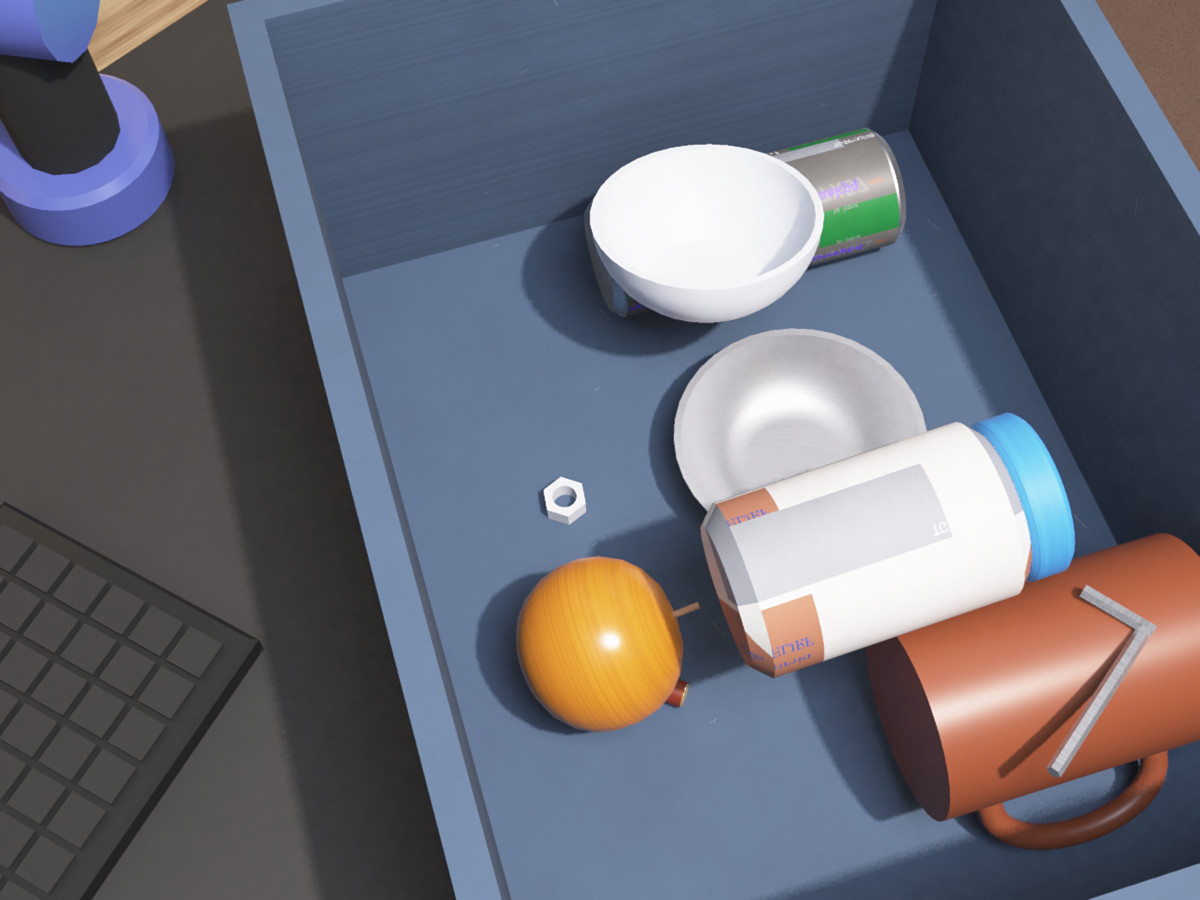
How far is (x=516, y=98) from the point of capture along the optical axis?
0.658 meters

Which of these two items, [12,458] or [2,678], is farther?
[12,458]

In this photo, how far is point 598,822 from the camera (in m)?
0.607

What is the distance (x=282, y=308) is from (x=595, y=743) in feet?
0.822

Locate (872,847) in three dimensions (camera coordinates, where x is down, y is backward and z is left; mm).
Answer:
(150, -600, -103)

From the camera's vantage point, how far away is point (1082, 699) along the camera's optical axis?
1.752 ft

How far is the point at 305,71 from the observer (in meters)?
0.609

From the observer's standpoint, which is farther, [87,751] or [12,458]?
[12,458]

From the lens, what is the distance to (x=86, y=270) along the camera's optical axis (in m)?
0.737

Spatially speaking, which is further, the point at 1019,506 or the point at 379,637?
the point at 379,637

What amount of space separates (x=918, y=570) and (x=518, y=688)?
0.189m

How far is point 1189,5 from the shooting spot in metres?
1.952

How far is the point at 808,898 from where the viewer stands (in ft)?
1.942

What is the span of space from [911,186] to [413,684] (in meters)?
0.396

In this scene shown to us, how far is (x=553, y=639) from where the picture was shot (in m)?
0.569

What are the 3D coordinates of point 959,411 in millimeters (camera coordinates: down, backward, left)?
(-17, -687, -155)

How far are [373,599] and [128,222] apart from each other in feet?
0.734
